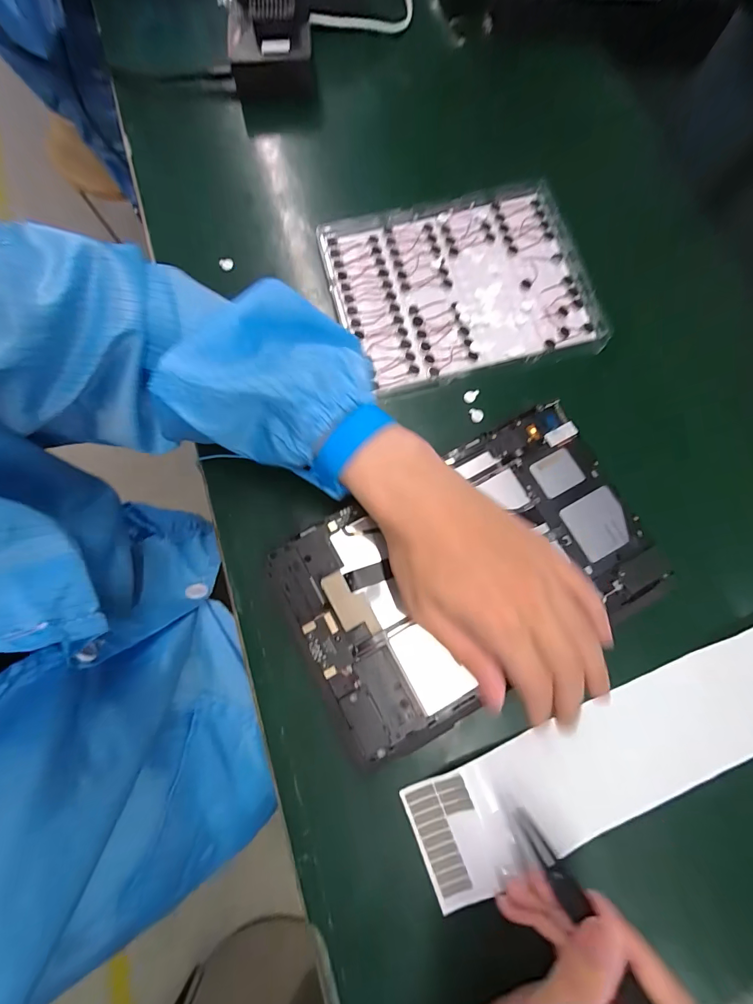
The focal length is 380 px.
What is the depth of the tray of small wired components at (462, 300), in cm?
32.9
